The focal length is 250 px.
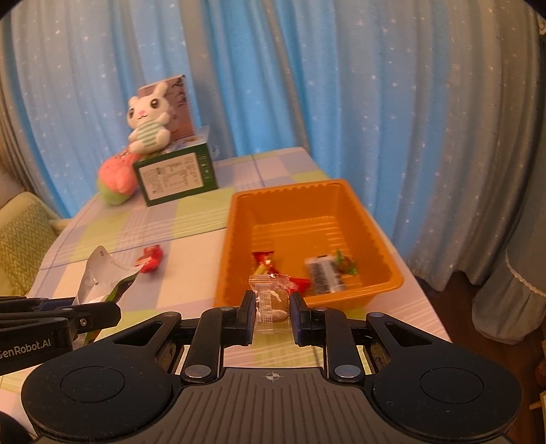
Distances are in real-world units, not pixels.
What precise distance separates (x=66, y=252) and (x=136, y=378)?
68.1 cm

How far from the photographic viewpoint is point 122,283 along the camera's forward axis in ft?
0.548

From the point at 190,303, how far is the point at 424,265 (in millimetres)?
1189

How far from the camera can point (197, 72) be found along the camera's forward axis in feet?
2.182

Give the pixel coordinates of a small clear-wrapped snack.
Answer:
(271, 301)

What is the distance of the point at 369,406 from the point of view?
43 mm

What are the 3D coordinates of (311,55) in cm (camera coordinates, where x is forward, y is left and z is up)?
(66.5, -12.4, 58.3)

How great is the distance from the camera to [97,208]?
2.223ft

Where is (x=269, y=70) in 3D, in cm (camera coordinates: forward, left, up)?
(72.1, 1.2, 54.9)

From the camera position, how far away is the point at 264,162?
73.7cm

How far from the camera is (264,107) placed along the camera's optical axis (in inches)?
32.90

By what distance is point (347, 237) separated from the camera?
41.1cm

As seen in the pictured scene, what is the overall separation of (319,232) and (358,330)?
1.209ft

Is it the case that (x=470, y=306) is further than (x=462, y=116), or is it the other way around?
(x=470, y=306)

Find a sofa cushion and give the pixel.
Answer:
(24, 246)

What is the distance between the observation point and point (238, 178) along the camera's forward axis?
2.198ft

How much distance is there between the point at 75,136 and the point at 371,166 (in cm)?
134.1

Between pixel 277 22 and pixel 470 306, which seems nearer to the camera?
pixel 277 22

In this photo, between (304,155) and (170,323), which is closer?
(170,323)
